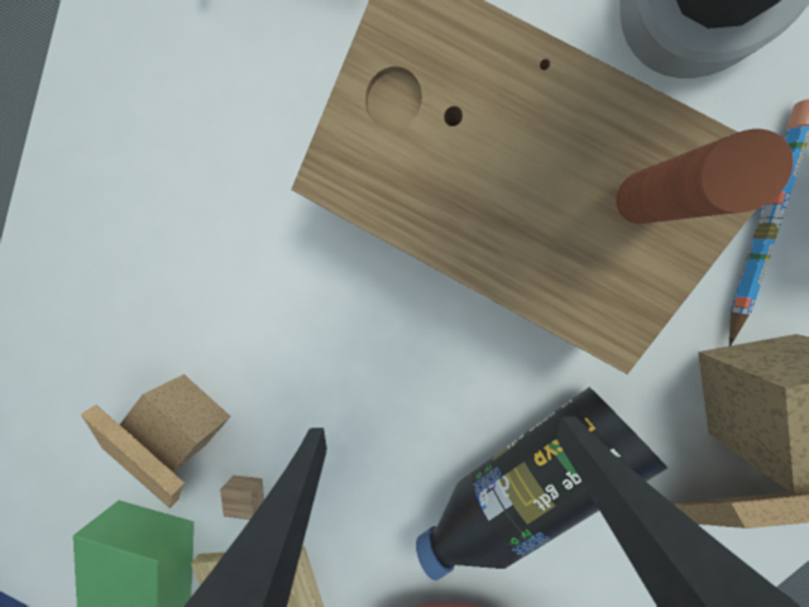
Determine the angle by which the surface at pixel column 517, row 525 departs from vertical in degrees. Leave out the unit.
76

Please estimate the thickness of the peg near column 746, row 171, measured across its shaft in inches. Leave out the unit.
1

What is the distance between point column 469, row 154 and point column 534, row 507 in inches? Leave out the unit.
8

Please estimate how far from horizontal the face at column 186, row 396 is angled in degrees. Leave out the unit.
90

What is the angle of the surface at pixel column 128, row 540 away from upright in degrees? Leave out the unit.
0

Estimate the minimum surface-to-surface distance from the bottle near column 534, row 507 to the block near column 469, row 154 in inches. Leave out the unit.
1

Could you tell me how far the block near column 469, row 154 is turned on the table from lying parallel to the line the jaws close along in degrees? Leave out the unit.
30

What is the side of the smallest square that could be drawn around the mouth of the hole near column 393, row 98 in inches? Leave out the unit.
1

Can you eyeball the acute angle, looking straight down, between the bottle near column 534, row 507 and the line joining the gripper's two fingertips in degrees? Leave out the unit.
42

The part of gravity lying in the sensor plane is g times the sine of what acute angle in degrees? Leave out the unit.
13

